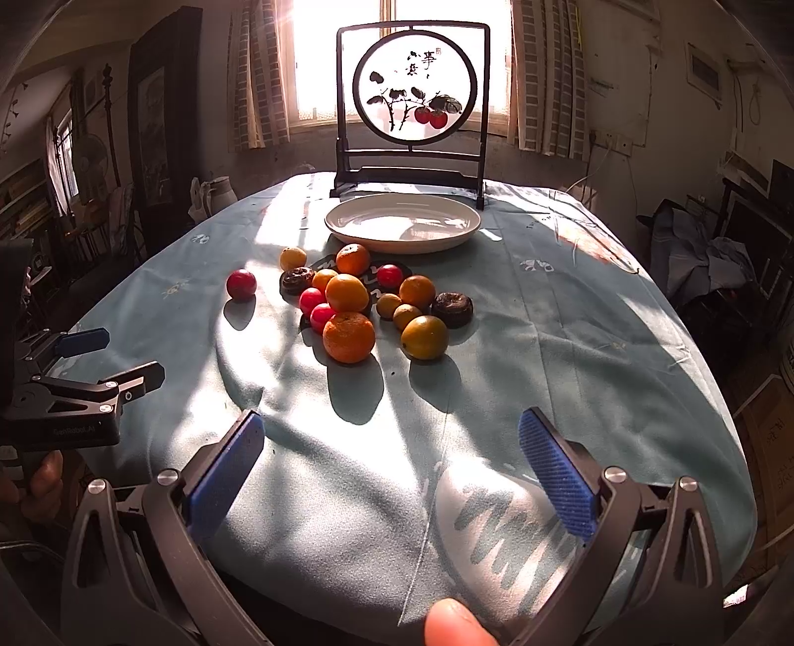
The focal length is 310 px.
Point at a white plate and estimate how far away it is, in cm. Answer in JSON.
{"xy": [390, 223], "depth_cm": 52.2}
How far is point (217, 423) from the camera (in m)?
0.208
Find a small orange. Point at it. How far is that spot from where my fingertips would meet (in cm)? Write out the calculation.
Where the fingertips would meet: pixel (395, 408), depth ≈ 12.9 cm
Small orange: pixel (348, 335), depth ≈ 25.3 cm
Forward = object depth - fingertip depth = 25.3 - 12.9 = 12.4 cm
Right of the fingertips ≈ -3.8 cm
Down from the fingertips ≈ -2.7 cm
Distance = sqrt(forward^2 + right^2 + down^2) = sqrt(12.4^2 + (-3.8)^2 + (-2.7)^2) = 13.2 cm
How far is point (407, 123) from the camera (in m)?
0.608
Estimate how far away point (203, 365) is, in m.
0.263
